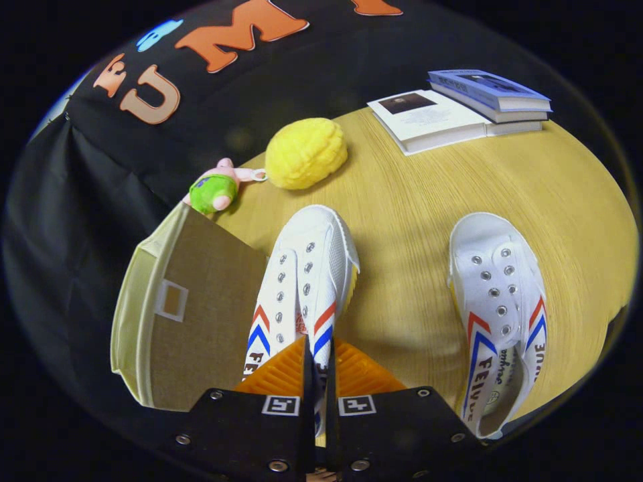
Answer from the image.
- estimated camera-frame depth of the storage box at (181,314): 161 millimetres
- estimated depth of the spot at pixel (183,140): 668 millimetres
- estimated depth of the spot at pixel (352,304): 231 millimetres
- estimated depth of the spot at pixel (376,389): 74 millimetres
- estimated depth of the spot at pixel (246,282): 267 millimetres
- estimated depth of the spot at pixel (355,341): 203 millimetres
